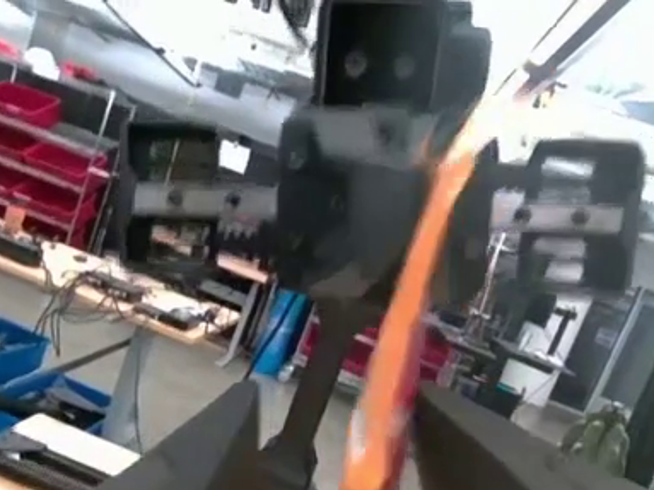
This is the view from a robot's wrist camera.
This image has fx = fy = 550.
Distance, please: fingertips to the orange tea packet at [379, 415]. Use m. Return JSON.

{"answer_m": 0.010}

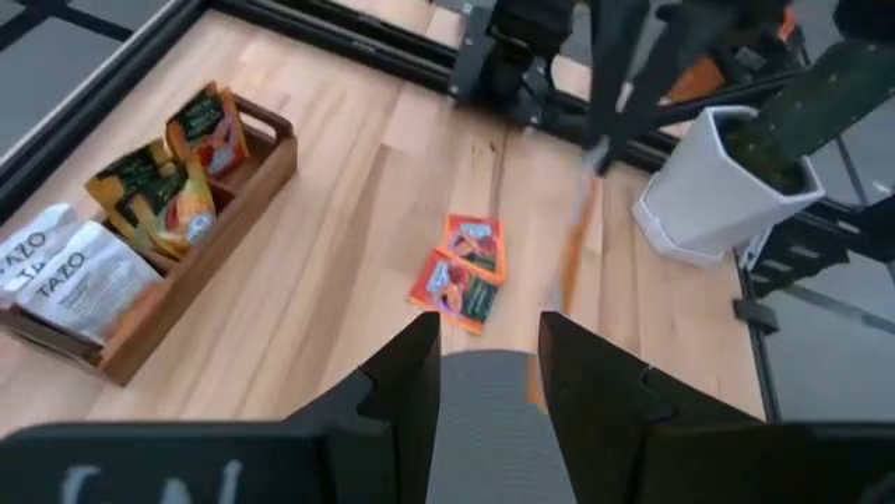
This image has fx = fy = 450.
Distance, please: fingertips to the orange tea packet at [473, 235]. Use m. Return JSON.

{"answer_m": 0.369}

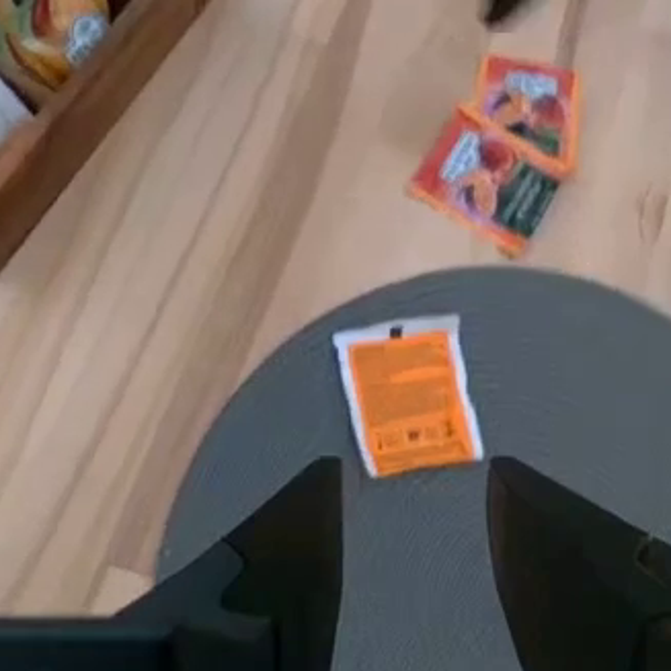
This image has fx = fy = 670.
Distance, please: fingertips to the orange tea packet at [401, 358]. Use m. Return JSON.

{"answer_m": 0.242}

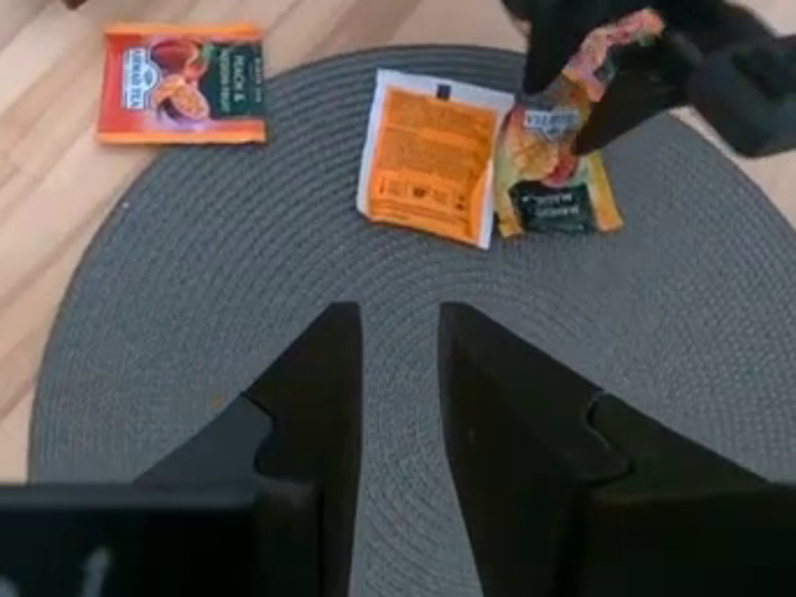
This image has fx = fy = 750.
Distance, please: fingertips to the packet at [181, 72]. Use m. Return JSON.

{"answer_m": 0.274}

